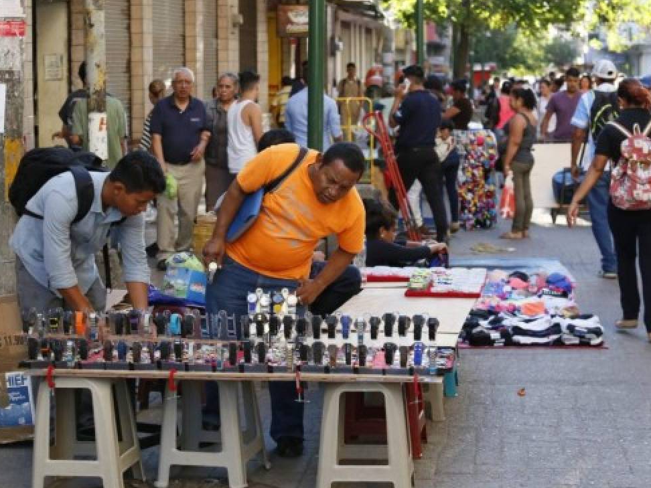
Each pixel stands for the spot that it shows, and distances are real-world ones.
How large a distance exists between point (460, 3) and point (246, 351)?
34.2 metres

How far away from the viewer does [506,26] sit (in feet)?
144

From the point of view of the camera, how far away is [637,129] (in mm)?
10961

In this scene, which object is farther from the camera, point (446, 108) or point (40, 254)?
point (446, 108)

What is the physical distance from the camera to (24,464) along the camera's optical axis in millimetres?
7692

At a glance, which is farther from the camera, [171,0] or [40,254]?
[171,0]

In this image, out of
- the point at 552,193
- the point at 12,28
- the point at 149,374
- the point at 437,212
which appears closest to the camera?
the point at 149,374

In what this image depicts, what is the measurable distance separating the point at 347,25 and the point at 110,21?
3028 cm

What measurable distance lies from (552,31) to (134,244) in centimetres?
7334

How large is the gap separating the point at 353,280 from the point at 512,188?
10.4 m

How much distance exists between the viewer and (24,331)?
304 inches

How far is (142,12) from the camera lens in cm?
2099

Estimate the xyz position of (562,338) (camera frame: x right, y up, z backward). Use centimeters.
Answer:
(161, -64, -1089)

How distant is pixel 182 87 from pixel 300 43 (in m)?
19.9

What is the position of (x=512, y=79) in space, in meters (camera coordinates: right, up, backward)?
(3.25, 2.87, -27.96)

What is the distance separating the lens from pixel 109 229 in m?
7.67

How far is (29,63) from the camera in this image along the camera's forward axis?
623 inches

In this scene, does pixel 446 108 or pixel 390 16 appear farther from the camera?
pixel 390 16

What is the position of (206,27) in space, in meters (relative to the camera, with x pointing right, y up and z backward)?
(-1.89, 3.43, -25.42)

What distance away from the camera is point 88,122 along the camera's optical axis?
1194 cm

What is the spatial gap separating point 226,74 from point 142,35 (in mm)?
5852

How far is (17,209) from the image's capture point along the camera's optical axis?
779 centimetres

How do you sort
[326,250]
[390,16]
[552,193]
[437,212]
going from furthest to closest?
[390,16] > [552,193] > [437,212] > [326,250]
